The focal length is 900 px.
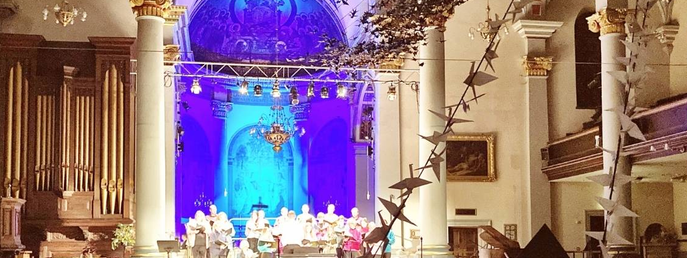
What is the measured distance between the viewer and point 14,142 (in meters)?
19.0

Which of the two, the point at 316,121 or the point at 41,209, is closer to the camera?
the point at 41,209

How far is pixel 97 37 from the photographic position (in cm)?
1922

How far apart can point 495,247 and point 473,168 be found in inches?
163

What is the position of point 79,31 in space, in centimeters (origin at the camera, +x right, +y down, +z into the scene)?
(-570, -210, 1941)

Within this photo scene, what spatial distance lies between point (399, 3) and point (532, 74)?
61.8 ft

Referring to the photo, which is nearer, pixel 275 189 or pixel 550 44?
pixel 550 44

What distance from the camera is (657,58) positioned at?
20.6 meters

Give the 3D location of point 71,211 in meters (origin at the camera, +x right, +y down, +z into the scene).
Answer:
(-5.73, 1.74, 18.90)

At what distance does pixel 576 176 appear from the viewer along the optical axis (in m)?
20.4

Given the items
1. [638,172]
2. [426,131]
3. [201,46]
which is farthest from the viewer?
[201,46]

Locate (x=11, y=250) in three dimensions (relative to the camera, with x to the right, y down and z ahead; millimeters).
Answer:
(-5529, 2029, 14913)

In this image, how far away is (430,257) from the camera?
1760 cm

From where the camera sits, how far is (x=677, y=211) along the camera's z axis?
73.4ft

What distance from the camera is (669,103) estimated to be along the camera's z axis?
663 inches

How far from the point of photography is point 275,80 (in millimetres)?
22710

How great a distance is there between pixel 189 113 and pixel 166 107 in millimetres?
9535

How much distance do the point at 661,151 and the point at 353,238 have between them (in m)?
6.90

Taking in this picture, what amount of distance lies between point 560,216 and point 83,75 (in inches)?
461

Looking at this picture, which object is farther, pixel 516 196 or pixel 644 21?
pixel 516 196

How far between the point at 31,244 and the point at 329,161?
53.7 feet

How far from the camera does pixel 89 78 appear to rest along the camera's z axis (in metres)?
19.3

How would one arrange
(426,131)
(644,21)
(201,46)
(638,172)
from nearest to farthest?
(644,21) < (426,131) < (638,172) < (201,46)
